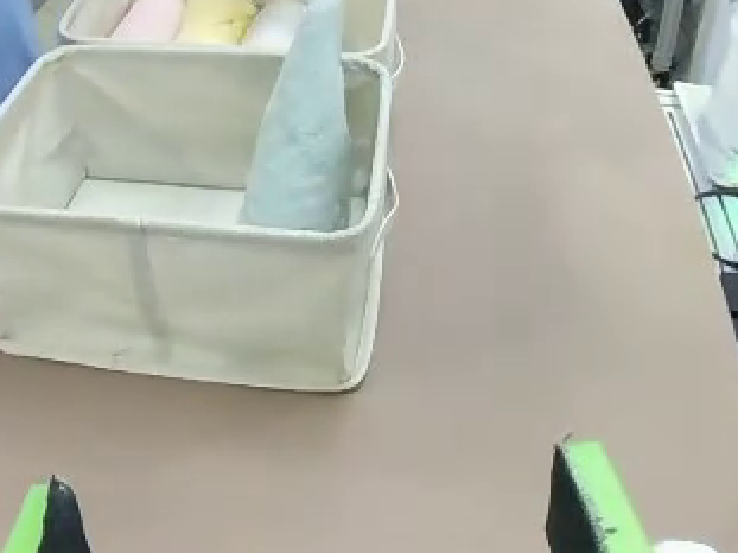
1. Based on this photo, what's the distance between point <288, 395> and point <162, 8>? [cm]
Taking depth into account, point <288, 395> and point <162, 8> are 44.2 cm apart.
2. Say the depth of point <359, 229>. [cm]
In camera coordinates, point <359, 229> has a depth of 49.6 cm.
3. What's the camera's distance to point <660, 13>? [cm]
The range from the camera to point <660, 13> is 268.9 cm.
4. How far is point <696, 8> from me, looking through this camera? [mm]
In camera coordinates, point <696, 8> has a depth of 2581 mm.
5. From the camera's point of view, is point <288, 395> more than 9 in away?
Yep
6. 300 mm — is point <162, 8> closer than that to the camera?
Nope
